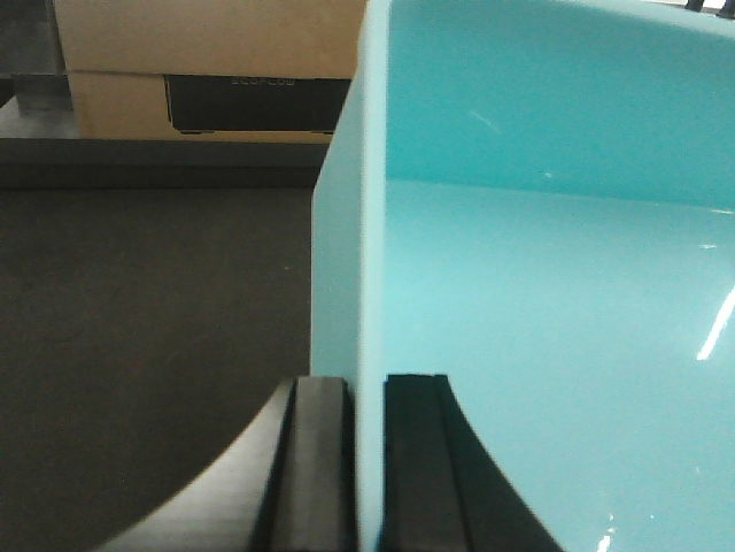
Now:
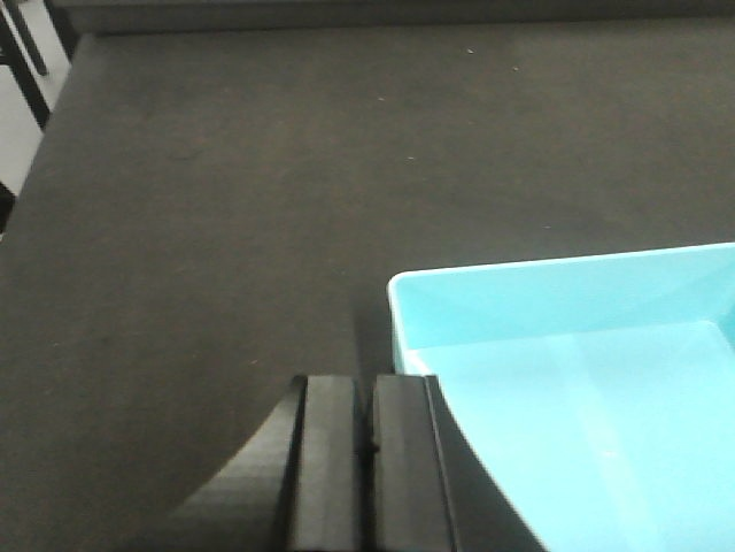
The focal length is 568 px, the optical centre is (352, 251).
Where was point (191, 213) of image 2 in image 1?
[61, 410]
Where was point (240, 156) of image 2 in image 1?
[127, 337]
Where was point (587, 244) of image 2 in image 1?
hidden
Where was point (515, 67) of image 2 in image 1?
hidden
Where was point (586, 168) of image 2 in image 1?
hidden
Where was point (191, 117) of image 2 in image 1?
[77, 289]
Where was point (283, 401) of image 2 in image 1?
on the gripper
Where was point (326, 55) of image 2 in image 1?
[232, 219]
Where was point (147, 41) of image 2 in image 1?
[40, 200]
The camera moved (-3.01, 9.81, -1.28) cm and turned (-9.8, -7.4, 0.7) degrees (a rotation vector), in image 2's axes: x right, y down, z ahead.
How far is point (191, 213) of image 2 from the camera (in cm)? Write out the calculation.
Match in image 1: (61, 410)
Lens distortion: small
With the camera's turn undone = (61, 410) rotated by (9.8, 7.4, -0.7) degrees = (157, 306)
Shift in y = 306 - 213 = 93 px
Pixels from centre = 306 - 251 = 55 px
Depth = (focal length × move down - pixels from centre × move ahead) / shift = (568 × 9.81 - 55 × (-1.28)) / 93 = (5572.08 - (-70.4)) / 93 = 5642.48 / 93 = 60.7 cm
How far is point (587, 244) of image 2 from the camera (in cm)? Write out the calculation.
Match in image 1: hidden, so can't triangulate
Estimated depth ≈ 59.5 cm
